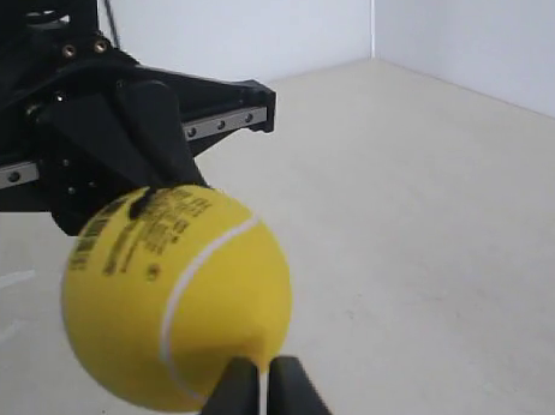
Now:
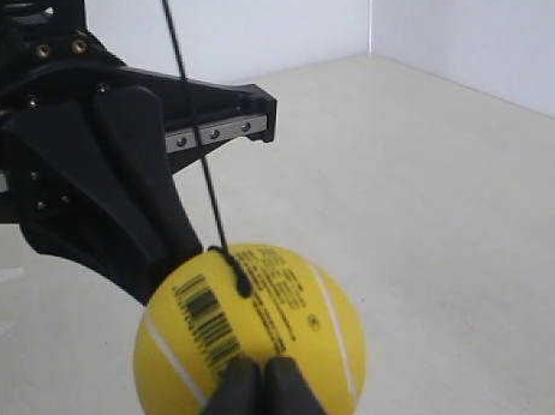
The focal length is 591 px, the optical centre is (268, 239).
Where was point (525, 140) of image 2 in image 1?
[523, 140]
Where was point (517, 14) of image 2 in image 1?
[513, 17]
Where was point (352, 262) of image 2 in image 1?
[350, 259]
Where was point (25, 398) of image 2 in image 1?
[36, 391]
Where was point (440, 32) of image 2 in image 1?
[439, 36]
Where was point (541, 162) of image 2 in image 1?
[537, 161]
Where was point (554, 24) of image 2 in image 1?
[549, 26]
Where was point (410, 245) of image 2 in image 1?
[407, 242]
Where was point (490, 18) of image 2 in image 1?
[488, 21]
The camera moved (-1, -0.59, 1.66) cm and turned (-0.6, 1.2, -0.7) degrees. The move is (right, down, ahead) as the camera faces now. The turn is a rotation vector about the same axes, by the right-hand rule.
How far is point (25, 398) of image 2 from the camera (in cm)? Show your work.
In image 1: (36, 391)
Lens distortion: small
Corrected for the turn = (36, 391) rotated by (0.6, -1.2, 0.7) degrees = (20, 383)
Disparity in y = 383 − 398 = -15 px
Pixels from centre = 383 − 239 = 144 px
Depth = (focal length × move down − pixels from centre × move ahead) ÷ disparity = (591 × (-0.59) − 144 × 1.66) ÷ (-15) = (-348.69 − 239.04) ÷ (-15) = -587.73 ÷ (-15) = 39.2 cm
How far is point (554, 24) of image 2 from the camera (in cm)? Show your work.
In image 1: (549, 26)
Lens distortion: small
Corrected for the turn = (549, 26) rotated by (0.6, -1.2, 0.7) degrees = (538, 24)
Disparity in x = 538 − 554 = -16 px
Pixels from centre = 538 − 268 = 270 px
Depth = (focal length × move right − pixels from centre × move ahead) ÷ disparity = (591 × (-1) − 270 × 1.66) ÷ (-16) = (-591 − 448.2) ÷ (-16) = -1039.2 ÷ (-16) = 65.0 cm
